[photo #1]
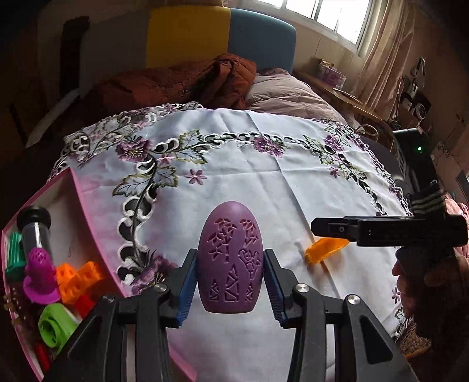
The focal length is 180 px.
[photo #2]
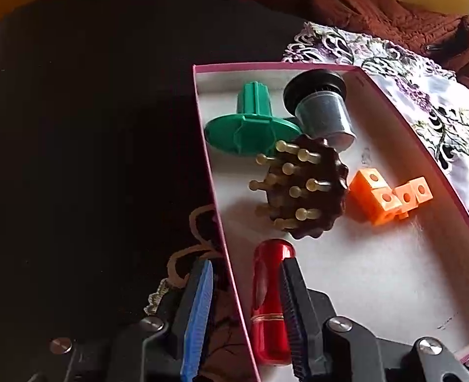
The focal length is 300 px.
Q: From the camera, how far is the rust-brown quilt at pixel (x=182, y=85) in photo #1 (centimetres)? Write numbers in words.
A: forty-eight centimetres
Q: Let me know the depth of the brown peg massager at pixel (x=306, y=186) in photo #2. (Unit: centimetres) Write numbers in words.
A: sixteen centimetres
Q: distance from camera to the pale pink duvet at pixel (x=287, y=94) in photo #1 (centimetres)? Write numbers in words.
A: fifty-two centimetres
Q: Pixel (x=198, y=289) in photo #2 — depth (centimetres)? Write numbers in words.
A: ten centimetres
